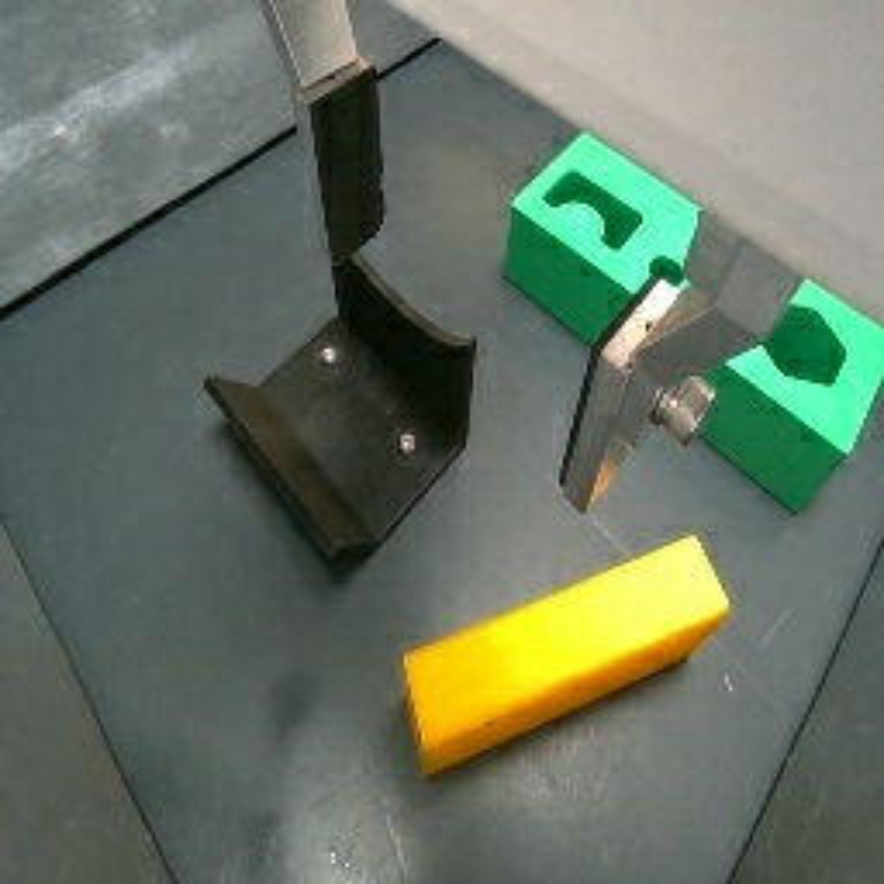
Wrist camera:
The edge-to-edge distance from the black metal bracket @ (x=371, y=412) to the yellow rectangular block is 5.8 centimetres.
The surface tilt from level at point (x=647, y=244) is 1°.
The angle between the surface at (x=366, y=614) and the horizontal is 0°.
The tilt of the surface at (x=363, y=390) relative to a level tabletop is 0°.
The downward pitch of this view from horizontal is 55°.
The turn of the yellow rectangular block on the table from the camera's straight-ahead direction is 70°.
